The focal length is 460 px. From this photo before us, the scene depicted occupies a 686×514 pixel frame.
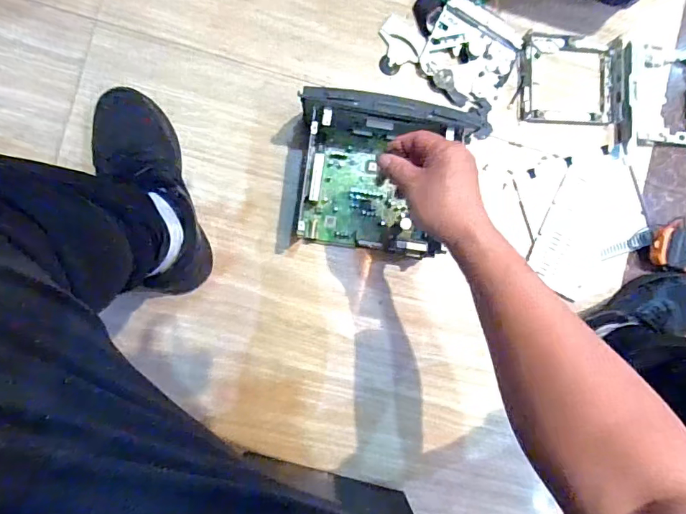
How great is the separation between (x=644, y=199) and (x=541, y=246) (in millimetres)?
182

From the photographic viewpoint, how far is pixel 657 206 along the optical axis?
0.677 m

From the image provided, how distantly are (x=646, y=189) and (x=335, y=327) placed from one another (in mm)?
514

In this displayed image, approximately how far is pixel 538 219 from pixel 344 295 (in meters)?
0.302

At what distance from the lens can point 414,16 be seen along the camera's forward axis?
25.48 inches

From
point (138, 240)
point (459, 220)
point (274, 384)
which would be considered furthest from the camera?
point (274, 384)

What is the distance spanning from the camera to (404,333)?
0.648 m

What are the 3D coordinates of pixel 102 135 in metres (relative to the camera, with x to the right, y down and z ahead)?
(-0.306, -0.155, 0.591)

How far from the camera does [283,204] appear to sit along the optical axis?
0.637m

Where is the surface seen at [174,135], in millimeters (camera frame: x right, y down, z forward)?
(-226, -163, 619)

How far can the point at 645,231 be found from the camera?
2.200ft

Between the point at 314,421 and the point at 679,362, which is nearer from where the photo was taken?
the point at 679,362

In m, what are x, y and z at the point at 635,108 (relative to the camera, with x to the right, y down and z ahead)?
(0.425, -0.217, 0.657)

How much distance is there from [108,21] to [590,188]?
72.2cm

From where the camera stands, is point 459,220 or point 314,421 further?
point 314,421

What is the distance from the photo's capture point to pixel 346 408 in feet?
2.088

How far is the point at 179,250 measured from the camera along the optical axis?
0.541m

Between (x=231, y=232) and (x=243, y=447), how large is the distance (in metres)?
0.287

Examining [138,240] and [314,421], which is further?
[314,421]

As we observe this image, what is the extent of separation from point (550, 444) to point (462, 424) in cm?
35.3

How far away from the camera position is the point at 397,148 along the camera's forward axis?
461 mm

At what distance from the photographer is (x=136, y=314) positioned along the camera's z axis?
2.018 ft

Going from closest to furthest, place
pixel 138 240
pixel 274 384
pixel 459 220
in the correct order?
pixel 459 220
pixel 138 240
pixel 274 384
